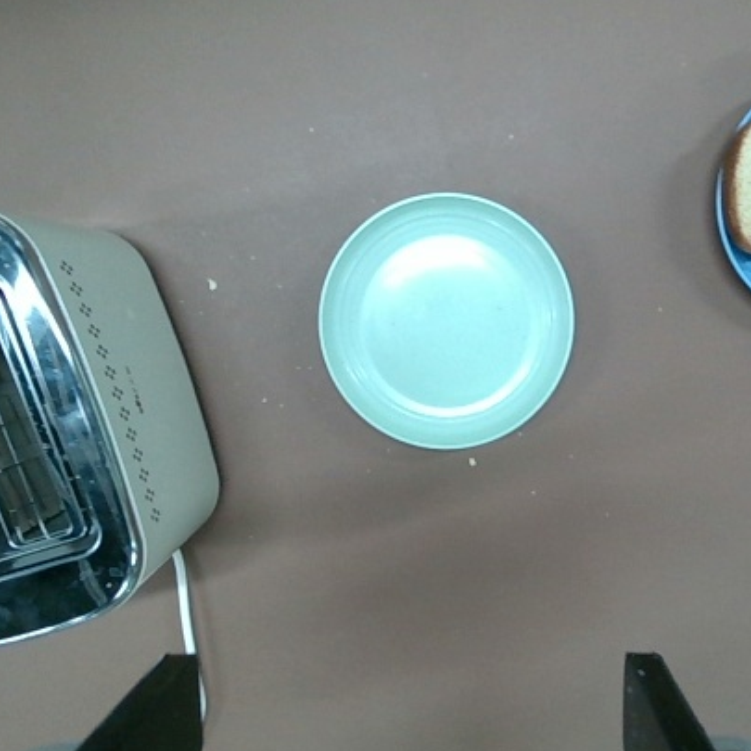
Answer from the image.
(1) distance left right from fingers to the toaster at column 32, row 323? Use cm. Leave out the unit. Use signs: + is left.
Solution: 22.6
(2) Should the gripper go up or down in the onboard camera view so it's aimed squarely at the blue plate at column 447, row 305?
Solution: up
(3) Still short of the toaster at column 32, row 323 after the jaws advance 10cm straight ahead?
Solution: Yes
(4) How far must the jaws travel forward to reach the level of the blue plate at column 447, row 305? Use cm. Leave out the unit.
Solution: 42.3
